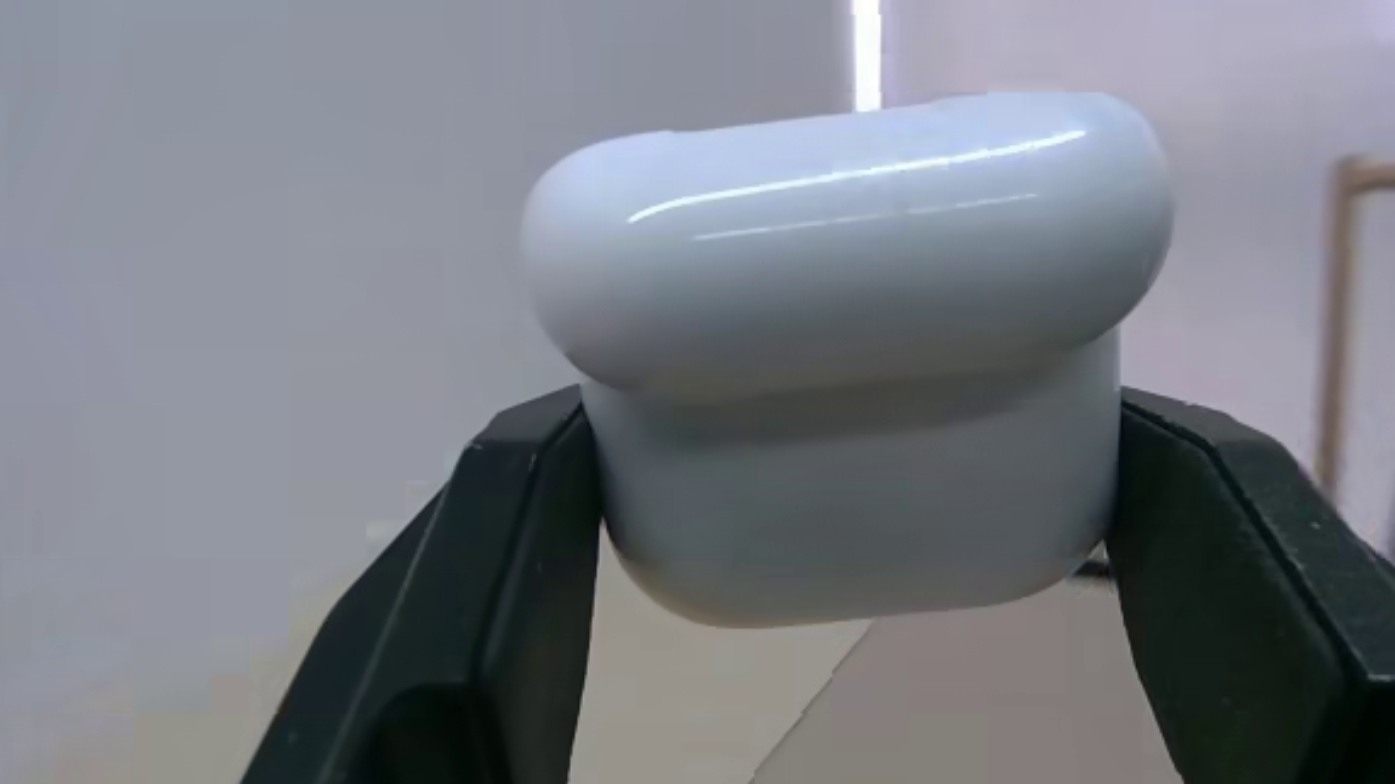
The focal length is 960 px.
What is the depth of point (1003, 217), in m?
0.071
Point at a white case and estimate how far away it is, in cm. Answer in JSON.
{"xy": [847, 353], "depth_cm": 7.6}
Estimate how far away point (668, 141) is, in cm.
7.8
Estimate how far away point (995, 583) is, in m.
0.089
